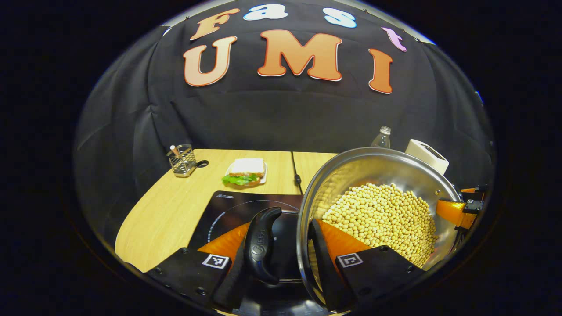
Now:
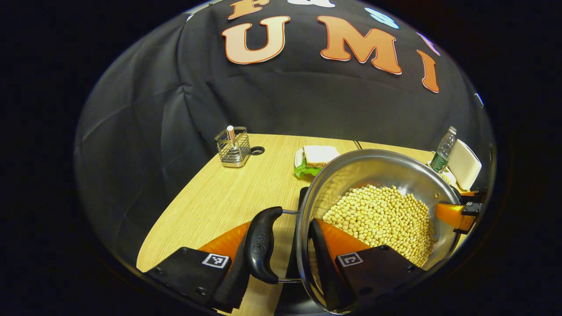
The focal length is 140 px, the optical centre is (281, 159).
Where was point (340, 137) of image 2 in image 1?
[278, 149]
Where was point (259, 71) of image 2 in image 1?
[209, 93]
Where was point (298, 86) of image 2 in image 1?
[240, 104]
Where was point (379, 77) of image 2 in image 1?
[315, 87]
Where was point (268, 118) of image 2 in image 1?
[217, 134]
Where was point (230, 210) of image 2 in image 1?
[172, 209]
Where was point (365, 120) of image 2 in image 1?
[305, 130]
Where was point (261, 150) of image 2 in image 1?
[206, 163]
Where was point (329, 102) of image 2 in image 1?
[268, 117]
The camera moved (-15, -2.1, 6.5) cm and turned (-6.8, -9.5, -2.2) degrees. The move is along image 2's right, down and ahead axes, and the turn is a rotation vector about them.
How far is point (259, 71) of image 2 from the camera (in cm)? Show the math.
Same point in image 1: (209, 93)
Lens distortion: too large to triangulate
Estimated depth: about 46.7 cm
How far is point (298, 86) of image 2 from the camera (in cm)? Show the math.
Same point in image 1: (240, 104)
Lens distortion: too large to triangulate
Estimated depth: about 49.1 cm
